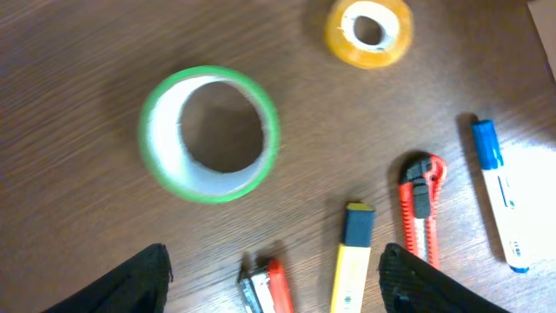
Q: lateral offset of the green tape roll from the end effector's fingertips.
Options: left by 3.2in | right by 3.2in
left by 3.2in
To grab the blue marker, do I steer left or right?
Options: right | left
right
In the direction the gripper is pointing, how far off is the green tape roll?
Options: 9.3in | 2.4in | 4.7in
4.7in
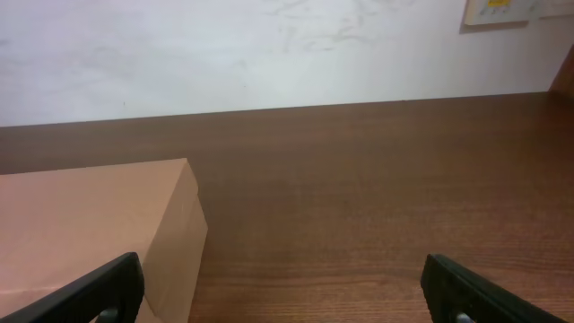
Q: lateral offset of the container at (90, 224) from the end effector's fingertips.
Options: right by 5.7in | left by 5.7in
left by 5.7in
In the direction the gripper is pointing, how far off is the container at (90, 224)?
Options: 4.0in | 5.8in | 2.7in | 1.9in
4.0in
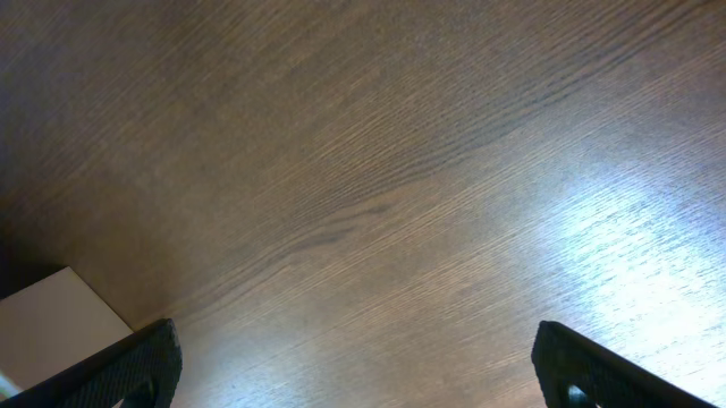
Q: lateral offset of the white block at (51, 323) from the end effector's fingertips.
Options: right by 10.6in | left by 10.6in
left by 10.6in
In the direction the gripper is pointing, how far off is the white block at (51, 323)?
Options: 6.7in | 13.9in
6.7in
